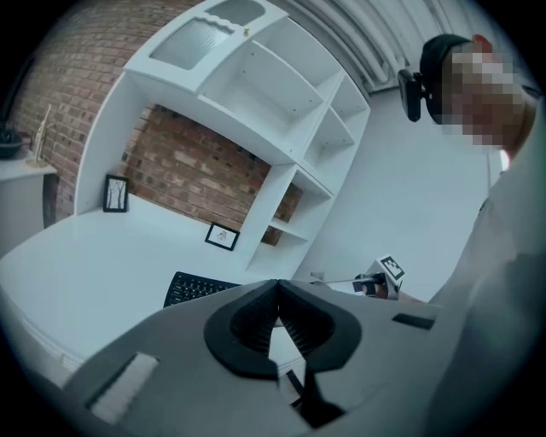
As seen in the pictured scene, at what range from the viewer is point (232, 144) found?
0.618 m

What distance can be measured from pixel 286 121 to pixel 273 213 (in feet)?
1.769

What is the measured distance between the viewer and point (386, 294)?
0.163 meters

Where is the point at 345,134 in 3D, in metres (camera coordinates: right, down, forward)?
(0.369, -0.439, 0.569)

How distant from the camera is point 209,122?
0.422 meters

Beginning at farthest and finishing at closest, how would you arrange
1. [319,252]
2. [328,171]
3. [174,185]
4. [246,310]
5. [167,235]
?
[319,252] > [328,171] > [174,185] > [167,235] > [246,310]

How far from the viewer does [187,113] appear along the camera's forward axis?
15.40 inches

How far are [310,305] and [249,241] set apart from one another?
51.3cm

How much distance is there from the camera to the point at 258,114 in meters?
0.557

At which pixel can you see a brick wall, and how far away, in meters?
[196,162], 0.567 meters

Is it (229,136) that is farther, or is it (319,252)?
(319,252)

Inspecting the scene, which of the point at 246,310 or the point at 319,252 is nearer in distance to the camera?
the point at 246,310

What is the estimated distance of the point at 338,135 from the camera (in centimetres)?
60.8

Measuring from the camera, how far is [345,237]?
0.786 meters

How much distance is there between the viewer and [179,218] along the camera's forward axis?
53.9 cm

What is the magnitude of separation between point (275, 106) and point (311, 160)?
0.390 m

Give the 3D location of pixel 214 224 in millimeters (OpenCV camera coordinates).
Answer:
(-312, 36, 618)

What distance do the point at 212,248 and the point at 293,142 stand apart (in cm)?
62.4
